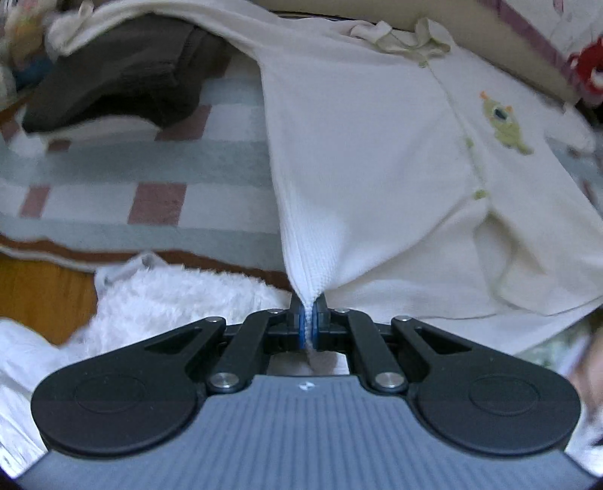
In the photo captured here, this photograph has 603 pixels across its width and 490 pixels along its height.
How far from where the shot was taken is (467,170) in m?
0.331

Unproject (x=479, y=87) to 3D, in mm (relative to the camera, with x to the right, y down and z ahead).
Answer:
(355, -311, 428)

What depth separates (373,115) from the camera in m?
0.335

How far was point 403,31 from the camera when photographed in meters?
0.460

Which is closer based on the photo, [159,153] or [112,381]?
[112,381]

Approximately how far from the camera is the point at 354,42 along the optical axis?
38.9cm

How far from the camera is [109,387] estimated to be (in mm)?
51

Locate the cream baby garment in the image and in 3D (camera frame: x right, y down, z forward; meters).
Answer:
(369,158), at (0.076, -0.096, 0.314)

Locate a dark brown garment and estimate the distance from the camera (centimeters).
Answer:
(124,79), 24.0 centimeters

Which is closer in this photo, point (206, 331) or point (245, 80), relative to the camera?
point (206, 331)

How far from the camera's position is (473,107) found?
397mm

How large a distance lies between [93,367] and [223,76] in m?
0.450

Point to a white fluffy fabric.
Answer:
(177, 294)

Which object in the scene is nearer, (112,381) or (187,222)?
(112,381)

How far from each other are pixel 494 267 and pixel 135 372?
367 mm

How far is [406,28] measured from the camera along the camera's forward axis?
454 millimetres

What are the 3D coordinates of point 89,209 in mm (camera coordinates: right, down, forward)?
(-277, -42, 291)

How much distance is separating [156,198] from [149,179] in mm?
31

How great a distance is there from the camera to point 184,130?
13.48 inches

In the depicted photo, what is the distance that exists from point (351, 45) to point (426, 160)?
0.755ft
